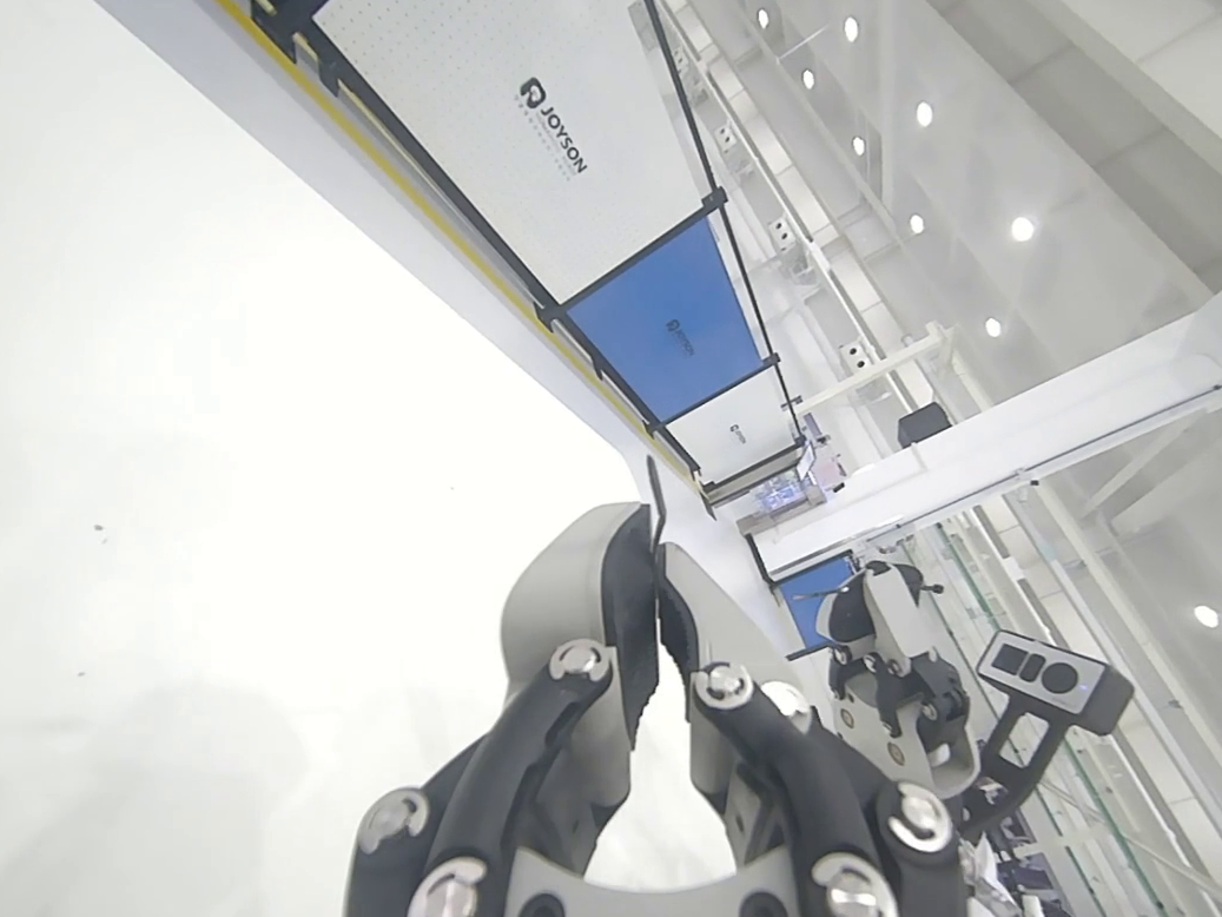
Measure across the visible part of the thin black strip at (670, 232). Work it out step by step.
Real size ≈ 70.1 cm
Edge pixels: (581, 300), (724, 193)
Size in pixels = √((724 − 581)² + (300 − 193)²) = 179 px
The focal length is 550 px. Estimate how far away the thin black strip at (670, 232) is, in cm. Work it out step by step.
Distance from the camera = focal length × real size / size in pixels = 550 × 70.1 / 179 = 215.4 cm
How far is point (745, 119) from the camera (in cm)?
526.7
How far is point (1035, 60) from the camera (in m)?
2.998
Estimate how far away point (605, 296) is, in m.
2.358
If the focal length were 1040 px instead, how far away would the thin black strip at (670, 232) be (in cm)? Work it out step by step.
Distance from the camera = focal length × real size / size in pixels = 1040 × 70.1 / 179 = 407.3 cm
